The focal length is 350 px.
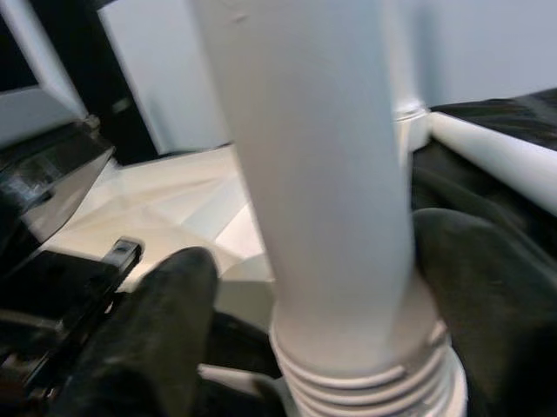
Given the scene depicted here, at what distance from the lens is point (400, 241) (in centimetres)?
7.7

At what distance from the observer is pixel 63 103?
0.09 meters

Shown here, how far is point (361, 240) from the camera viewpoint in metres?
0.07

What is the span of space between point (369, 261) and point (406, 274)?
1.2 cm

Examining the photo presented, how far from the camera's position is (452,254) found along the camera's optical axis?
0.08 meters

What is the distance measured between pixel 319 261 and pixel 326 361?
2.7 cm

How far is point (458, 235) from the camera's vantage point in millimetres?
79

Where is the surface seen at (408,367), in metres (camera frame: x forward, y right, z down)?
(0.082, 0.030, 0.038)

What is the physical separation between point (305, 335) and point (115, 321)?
0.04 metres

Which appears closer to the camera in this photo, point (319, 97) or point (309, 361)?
point (319, 97)

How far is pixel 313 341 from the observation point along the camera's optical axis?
0.08 meters

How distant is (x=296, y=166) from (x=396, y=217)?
25 millimetres

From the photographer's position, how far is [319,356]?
0.09 metres

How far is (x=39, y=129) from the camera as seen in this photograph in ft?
0.28

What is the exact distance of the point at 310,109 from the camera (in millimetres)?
61

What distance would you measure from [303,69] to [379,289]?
0.05 m

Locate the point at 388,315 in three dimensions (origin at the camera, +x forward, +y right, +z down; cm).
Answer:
(8.1, 2.5, 2.6)

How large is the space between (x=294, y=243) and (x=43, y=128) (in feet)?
0.22

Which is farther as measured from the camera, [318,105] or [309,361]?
[309,361]

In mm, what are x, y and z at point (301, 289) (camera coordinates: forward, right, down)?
(80, 5, 20)

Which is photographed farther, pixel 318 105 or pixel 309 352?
pixel 309 352
